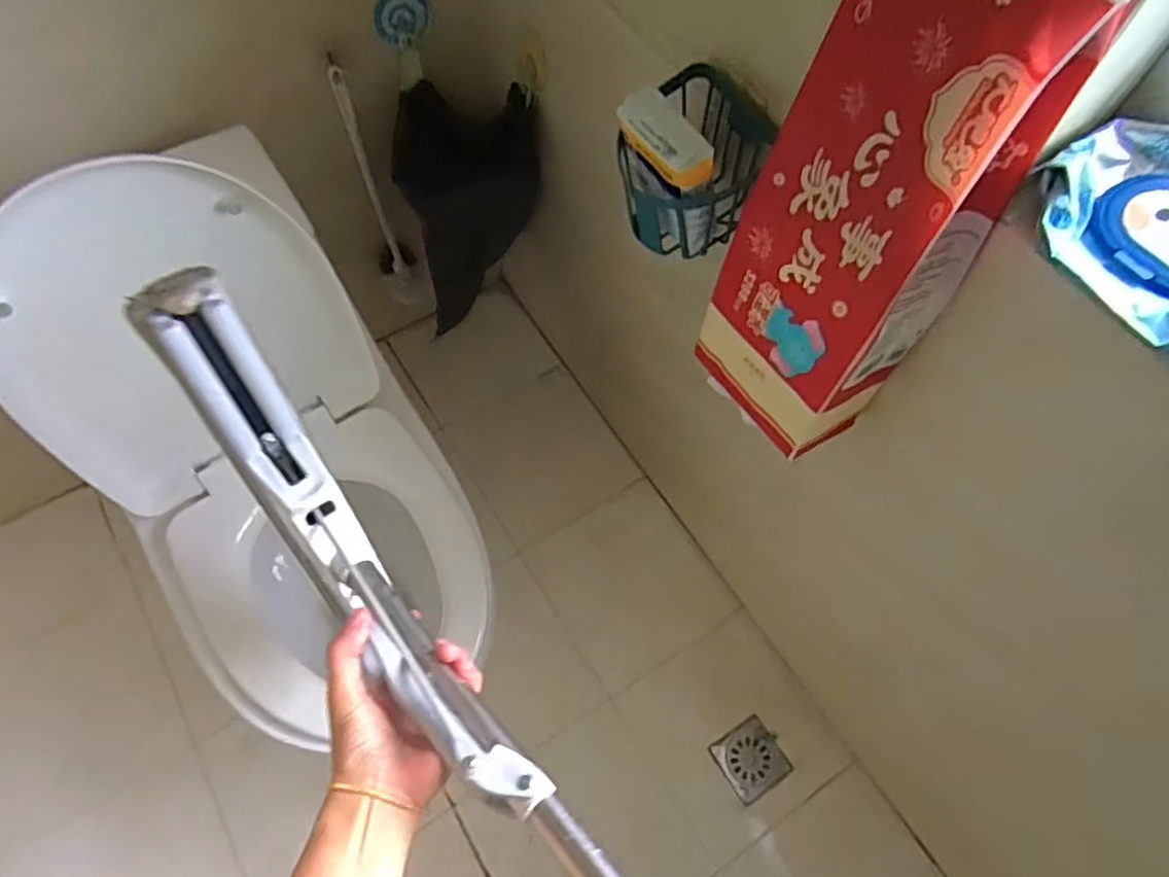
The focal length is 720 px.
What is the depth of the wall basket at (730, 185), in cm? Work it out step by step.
Endpoints: (725, 71), (645, 248)
True size ≈ 18.6 cm
Size in the image = √((725 - 645)² + (248 - 71)²) = 194 px
Distance from the camera = focal length × true size / size in the image = 720 × 18.6 / 194 = 69.0 cm
